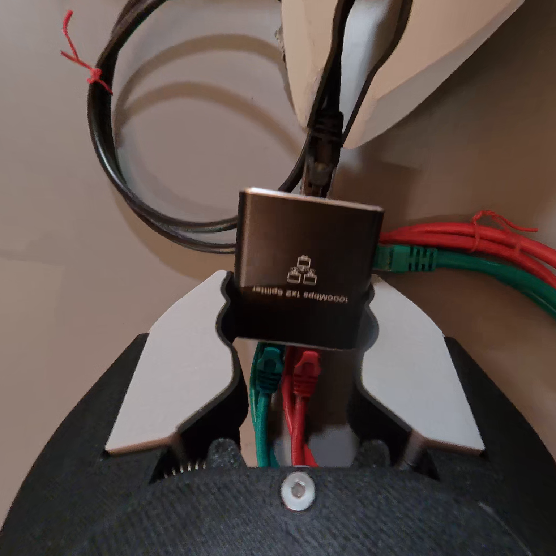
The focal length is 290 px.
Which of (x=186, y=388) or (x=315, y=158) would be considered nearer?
(x=186, y=388)

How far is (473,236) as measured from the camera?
0.412ft

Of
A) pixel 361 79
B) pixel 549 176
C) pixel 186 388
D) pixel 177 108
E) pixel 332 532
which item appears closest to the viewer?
pixel 332 532

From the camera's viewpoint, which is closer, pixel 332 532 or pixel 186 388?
pixel 332 532

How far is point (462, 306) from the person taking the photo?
133 millimetres

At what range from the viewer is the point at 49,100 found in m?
0.20

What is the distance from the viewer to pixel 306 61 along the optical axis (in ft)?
0.30

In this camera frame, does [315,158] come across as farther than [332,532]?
Yes

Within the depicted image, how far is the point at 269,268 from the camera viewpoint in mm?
111

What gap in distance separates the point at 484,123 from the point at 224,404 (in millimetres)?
172

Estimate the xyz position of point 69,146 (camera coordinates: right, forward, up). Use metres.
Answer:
(-0.127, 0.197, 0.080)

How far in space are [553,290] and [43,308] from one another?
269mm

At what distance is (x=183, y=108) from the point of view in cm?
18.1

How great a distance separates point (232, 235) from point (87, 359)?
113mm

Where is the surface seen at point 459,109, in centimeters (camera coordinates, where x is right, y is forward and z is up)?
(9.2, 14.4, 8.5)

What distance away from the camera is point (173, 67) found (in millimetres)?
186

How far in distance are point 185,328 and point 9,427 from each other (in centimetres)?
17.7

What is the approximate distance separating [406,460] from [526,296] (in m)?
0.11

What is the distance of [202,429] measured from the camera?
2.58 inches

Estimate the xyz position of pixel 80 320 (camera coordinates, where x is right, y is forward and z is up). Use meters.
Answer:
(-0.116, 0.183, -0.026)

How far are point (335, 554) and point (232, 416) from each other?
0.04 metres

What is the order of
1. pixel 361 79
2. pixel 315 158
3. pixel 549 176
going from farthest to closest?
pixel 361 79 → pixel 549 176 → pixel 315 158

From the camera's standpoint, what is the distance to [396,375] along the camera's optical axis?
0.07 metres
